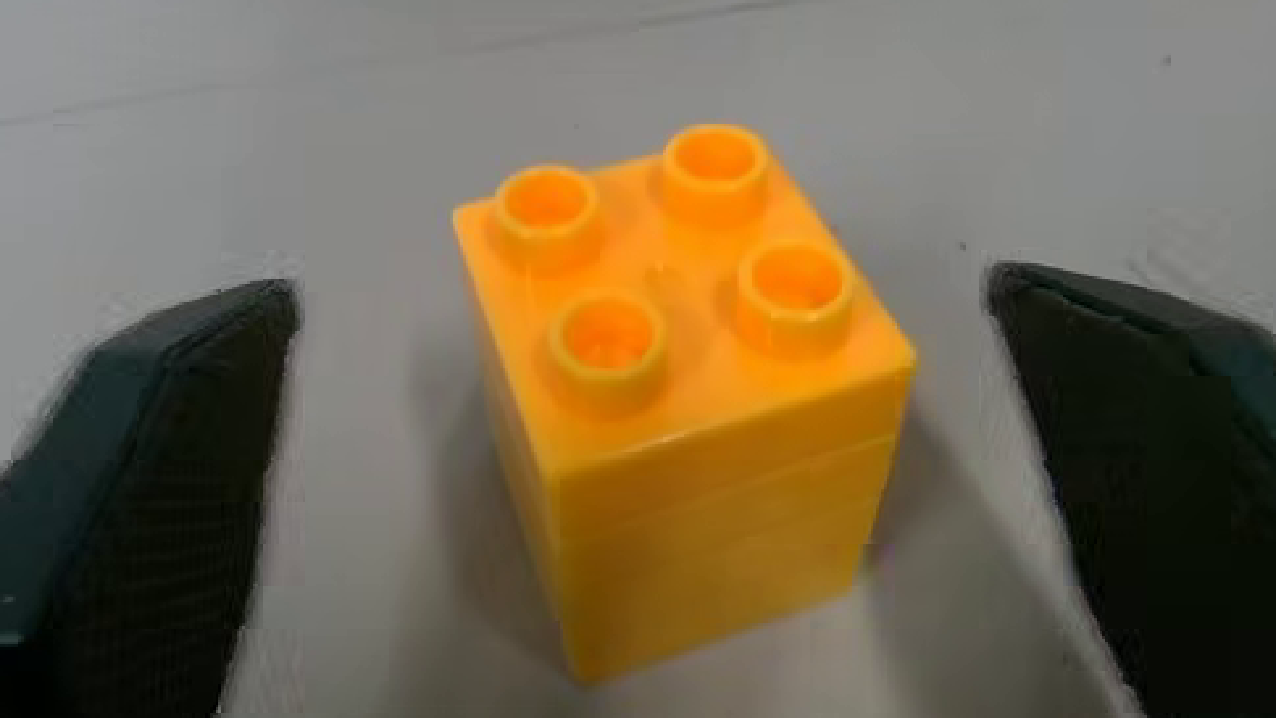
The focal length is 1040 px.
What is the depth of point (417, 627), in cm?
10.8
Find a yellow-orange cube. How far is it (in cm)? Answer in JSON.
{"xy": [680, 356], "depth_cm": 8.9}
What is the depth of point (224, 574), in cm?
8.0
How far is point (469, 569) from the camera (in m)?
0.11
